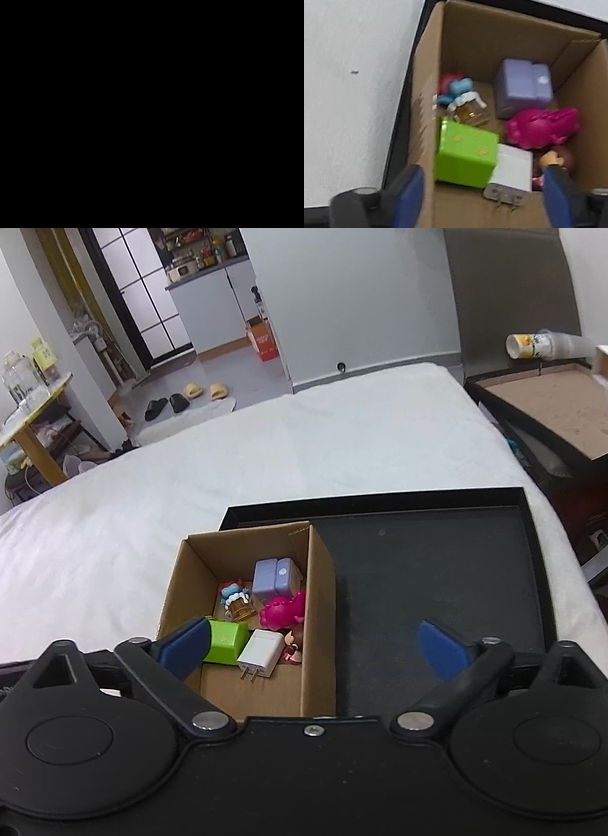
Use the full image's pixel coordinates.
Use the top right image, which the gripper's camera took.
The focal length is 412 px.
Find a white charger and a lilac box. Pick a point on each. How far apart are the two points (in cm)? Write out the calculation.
White charger: at (512, 173), depth ≈ 33.9 cm
Lilac box: at (523, 80), depth ≈ 37.6 cm
Offset across the image ≈ 7.9 cm
Depth offset = 37.6 - 33.9 = 3.7 cm
Total distance = sqrt(offset across the image^2 + depth offset^2) = sqrt(7.9^2 + 3.7^2) = 8.7 cm
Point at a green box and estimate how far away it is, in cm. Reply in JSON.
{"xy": [465, 153], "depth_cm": 31.7}
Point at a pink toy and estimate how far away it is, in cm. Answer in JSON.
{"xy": [542, 127], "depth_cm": 35.9}
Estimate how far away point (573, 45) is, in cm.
37.7
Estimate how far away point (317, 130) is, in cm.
34.4
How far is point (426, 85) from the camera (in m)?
0.30
